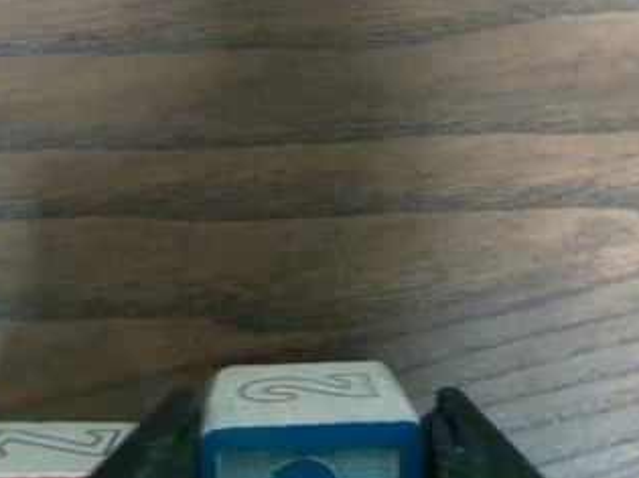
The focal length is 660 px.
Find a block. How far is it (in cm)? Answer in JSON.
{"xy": [309, 448], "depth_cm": 7.7}
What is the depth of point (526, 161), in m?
0.129
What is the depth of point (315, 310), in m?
0.120
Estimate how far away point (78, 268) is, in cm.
11.5
